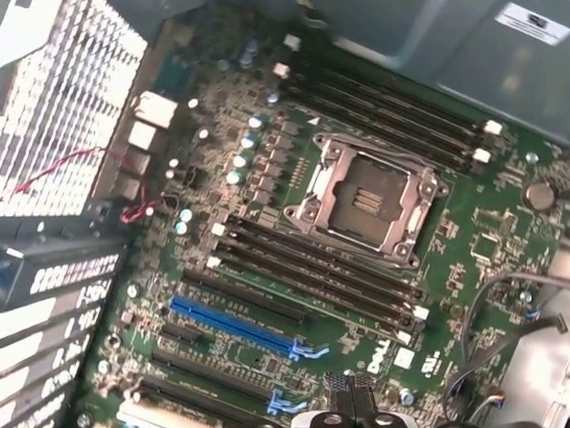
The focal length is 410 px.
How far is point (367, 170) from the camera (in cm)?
29.3
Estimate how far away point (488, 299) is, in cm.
30.1
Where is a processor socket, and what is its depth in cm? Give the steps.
Location: (369, 199)
Opposite edges: (312, 179), (424, 218)
Span in pixels = sqrt((424 - 312)^2 + (218 - 179)^2) = 119 px
Physical span: about 8.4 cm
Distance = focal length * physical span / span in pixels = 410 * 8.4 / 119 = 28.9 cm
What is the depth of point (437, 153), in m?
0.29
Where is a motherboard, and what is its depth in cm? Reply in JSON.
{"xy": [342, 205], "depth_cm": 29.3}
